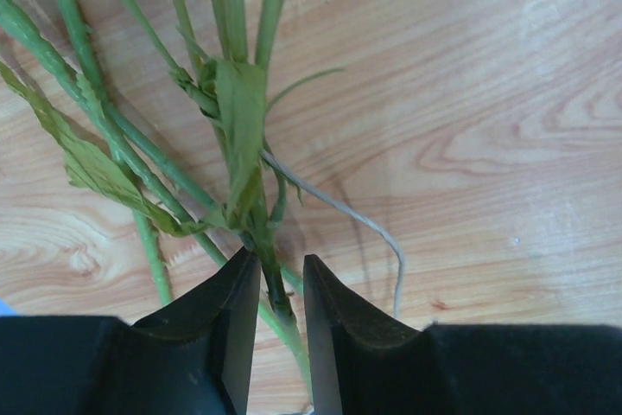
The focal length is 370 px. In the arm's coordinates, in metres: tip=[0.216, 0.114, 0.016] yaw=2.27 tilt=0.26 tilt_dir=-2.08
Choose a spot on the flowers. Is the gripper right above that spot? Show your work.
Flowers: at (241, 121)
Where the gripper would land: (276, 257)
Error right in the picture ≈ -0.010 m
Error up in the picture ≈ 0.059 m
Picture right, in the arm's axes = (cos(yaw), sin(yaw)) = (cos(2.27), sin(2.27)) = (-0.644, 0.765)
Picture up, in the arm's axes = (-sin(yaw), cos(yaw)) = (-0.765, -0.644)
Move = error right × picture right + error up × picture up = -0.010 × (-0.644, 0.765) + 0.059 × (-0.765, -0.644) = (-0.039, -0.046) m
Target = tip + move = (0.216, 0.114) + (-0.039, -0.046) = (0.177, 0.068) m
Distance to move = √((-0.039)² + (-0.046)²) = 0.060 m
Lined up (within 0.02 m)? 0.060 ≥ 0.02, so no
